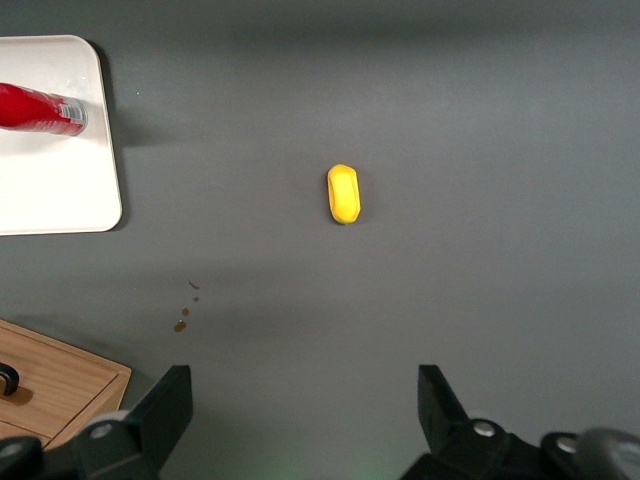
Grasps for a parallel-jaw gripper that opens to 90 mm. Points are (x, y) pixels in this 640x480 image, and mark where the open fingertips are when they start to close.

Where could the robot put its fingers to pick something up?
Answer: [[322, 197], [364, 190]]

